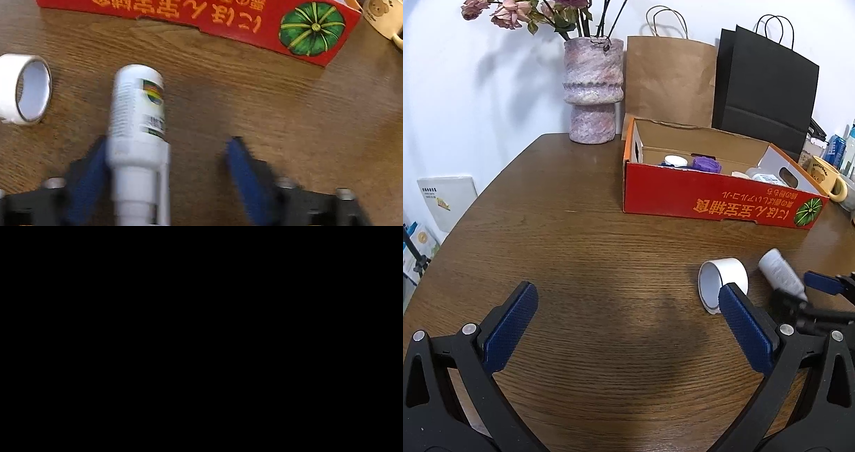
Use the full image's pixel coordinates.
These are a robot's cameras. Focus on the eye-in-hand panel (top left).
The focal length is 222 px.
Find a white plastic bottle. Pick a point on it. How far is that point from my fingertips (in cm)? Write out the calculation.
Where the fingertips would meet: at (172, 141), depth ≈ 12.9 cm
White plastic bottle: at (137, 124), depth ≈ 10.3 cm
Ahead = object depth − fingertip depth = 10.3 − 12.9 = -2.6 cm
Right of the fingertips ≈ -1.7 cm
Down from the fingertips ≈ -1.6 cm
Distance = √(ahead² + right² + down²) = √((-2.6)² + (-1.7)² + (-1.6)²) = 3.5 cm
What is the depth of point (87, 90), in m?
0.149
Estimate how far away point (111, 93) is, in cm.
14.9
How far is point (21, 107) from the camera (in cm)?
12.8
